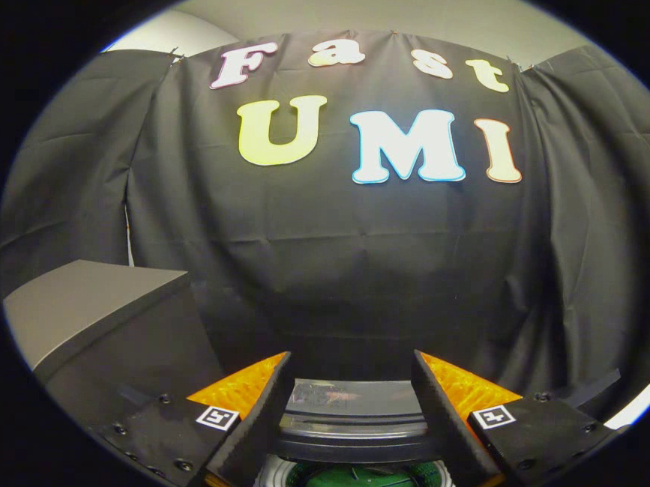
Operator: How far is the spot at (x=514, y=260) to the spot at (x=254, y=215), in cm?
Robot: 95.4 cm.
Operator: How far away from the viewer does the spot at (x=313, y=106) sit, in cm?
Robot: 70.7 cm.
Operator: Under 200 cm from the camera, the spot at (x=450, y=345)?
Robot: Yep.
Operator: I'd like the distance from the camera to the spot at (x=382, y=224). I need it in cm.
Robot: 71.6 cm.
